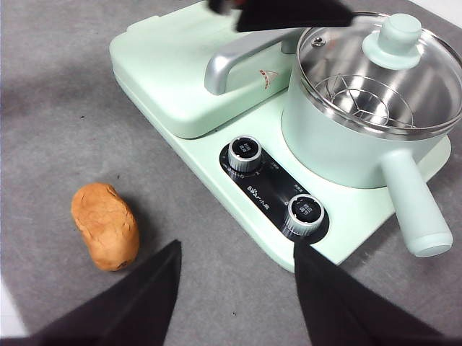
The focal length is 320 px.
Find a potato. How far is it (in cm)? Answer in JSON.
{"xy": [103, 218], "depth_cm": 30.8}
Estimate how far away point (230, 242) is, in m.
0.349
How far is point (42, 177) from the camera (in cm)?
38.1
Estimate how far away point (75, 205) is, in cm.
31.3
